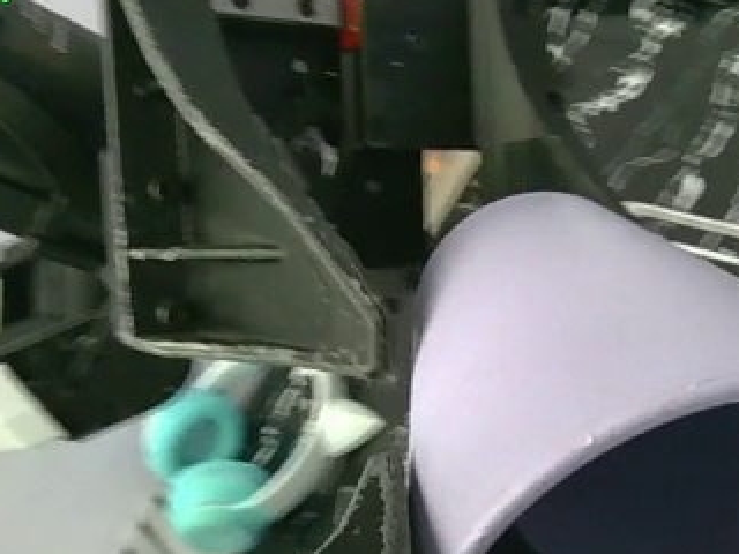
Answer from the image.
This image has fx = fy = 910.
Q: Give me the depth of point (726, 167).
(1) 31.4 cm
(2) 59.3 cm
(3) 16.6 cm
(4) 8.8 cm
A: (2) 59.3 cm
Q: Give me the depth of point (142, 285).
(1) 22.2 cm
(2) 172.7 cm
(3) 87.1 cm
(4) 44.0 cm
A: (1) 22.2 cm
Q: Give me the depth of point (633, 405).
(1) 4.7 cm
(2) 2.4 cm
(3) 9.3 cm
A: (3) 9.3 cm
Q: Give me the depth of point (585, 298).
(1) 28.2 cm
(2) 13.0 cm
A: (2) 13.0 cm
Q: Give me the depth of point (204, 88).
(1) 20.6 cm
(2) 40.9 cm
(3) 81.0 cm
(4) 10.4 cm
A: (1) 20.6 cm
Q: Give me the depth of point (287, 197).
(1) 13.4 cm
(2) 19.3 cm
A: (2) 19.3 cm
